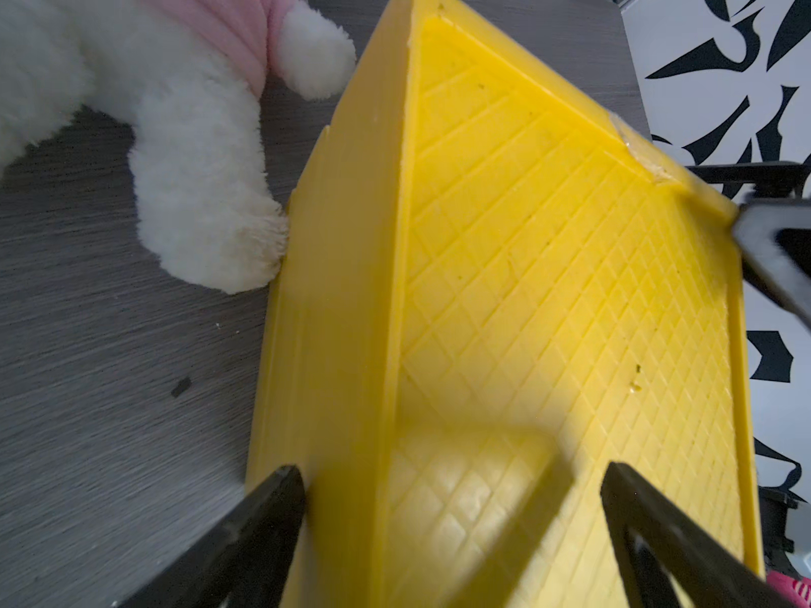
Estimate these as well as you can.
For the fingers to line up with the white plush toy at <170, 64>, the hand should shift fourteen centimetres to the left.
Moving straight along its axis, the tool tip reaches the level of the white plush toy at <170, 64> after fourteen centimetres.
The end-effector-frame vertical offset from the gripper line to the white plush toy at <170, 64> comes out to eleven centimetres up.
